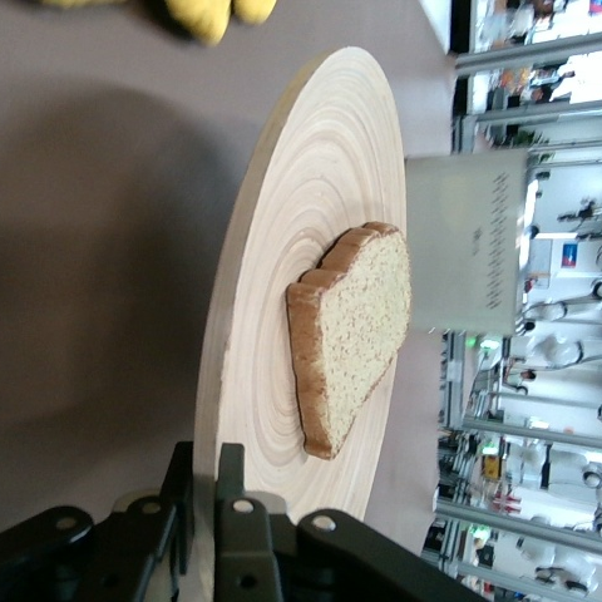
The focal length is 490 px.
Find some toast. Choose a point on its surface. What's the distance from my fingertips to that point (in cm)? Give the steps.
Where the fingertips would meet: at (208, 490), depth: about 16.4 cm
Toast: at (354, 331), depth: about 27.5 cm
Ahead = object depth - fingertip depth = 27.5 - 16.4 = 11.1 cm
Right of the fingertips: about 7.6 cm
Down from the fingertips: about -4.8 cm
Straight-line distance = sqrt(ahead^2 + right^2 + down^2) = sqrt(11.1^2 + 7.6^2 + (-4.8)^2) = 14.3 cm
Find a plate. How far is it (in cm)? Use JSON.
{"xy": [272, 326], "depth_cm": 22.8}
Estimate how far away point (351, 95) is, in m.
0.235
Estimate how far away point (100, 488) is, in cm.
23.2
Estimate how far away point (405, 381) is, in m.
0.885
